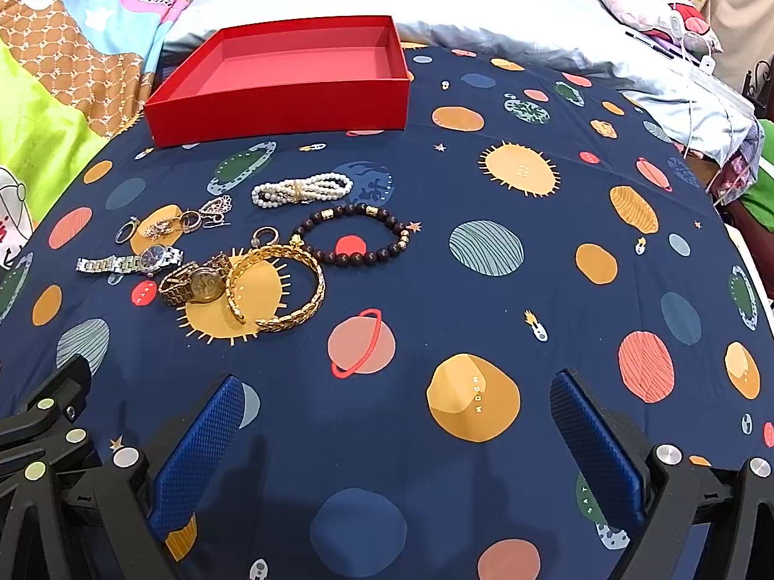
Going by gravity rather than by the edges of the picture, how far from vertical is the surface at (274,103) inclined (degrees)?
1°
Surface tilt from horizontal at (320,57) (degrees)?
3°
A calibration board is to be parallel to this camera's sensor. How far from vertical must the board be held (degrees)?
55°
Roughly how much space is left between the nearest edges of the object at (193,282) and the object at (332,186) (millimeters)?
48mm
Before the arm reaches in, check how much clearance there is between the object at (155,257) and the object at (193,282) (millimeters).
14mm
